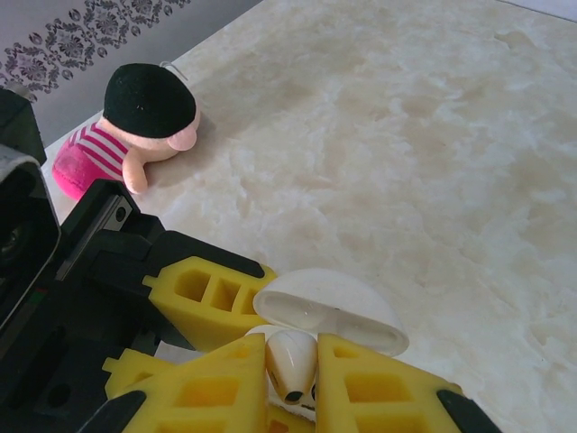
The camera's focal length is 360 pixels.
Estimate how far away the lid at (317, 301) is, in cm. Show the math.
Real size ~ 4.0 cm
Edges: (265, 287), (400, 323)
Size in pixels = sqrt((400 - 265)**2 + (323 - 287)**2) = 140 px
Distance = focal length * real size / size in pixels = 360 * 4.0 / 140 = 10.3 cm
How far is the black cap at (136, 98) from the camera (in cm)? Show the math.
Real size ~ 9.6 cm
Edges: (105, 91), (195, 111)
Size in pixels = sqrt((195 - 105)**2 + (111 - 91)**2) = 92 px
Distance = focal length * real size / size in pixels = 360 * 9.6 / 92 = 37.6 cm
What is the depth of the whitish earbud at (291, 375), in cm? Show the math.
Real size ~ 1.7 cm
Edges: (291, 330), (291, 404)
Size in pixels = 404 - 330 = 74 px
Distance = focal length * real size / size in pixels = 360 * 1.7 / 74 = 8.3 cm
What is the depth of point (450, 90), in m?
0.39
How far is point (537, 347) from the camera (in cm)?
24.7
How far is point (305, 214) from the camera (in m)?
0.35
